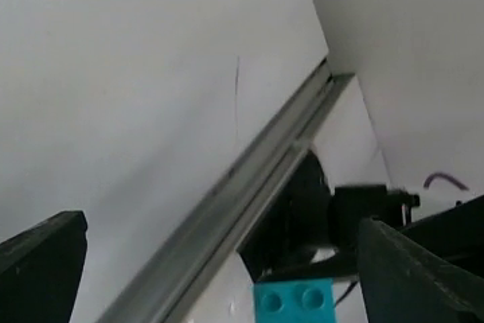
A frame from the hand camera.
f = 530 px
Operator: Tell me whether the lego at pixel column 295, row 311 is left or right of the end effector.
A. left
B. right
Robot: B. right
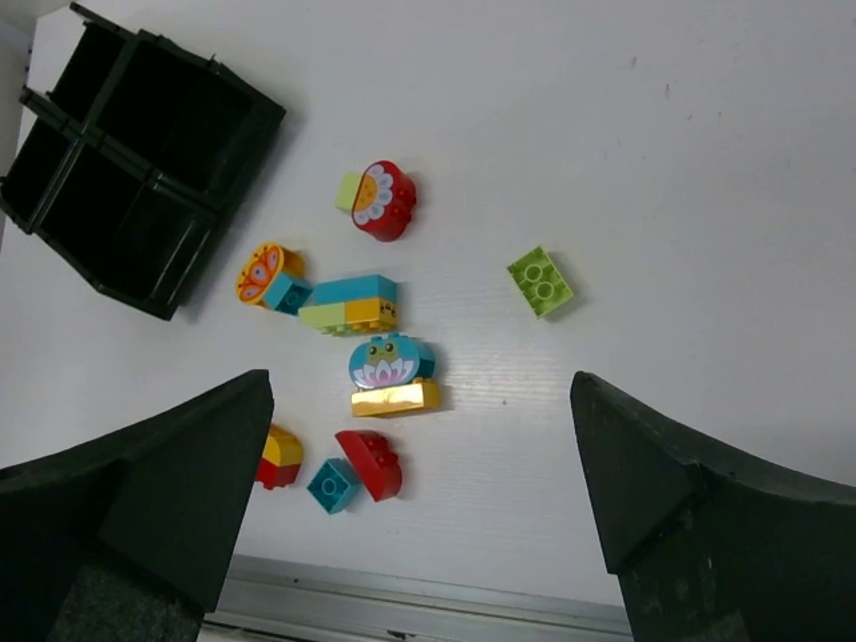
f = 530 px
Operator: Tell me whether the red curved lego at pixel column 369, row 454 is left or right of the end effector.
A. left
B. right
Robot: A. left
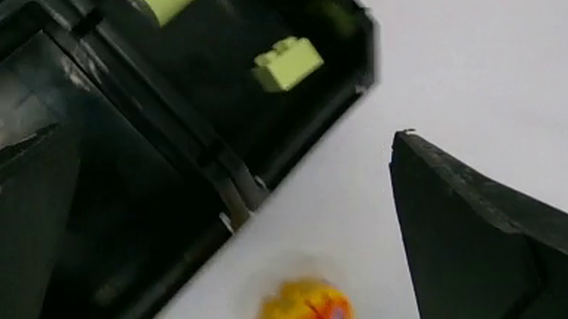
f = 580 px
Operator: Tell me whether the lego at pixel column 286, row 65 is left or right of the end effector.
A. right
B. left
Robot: A. right
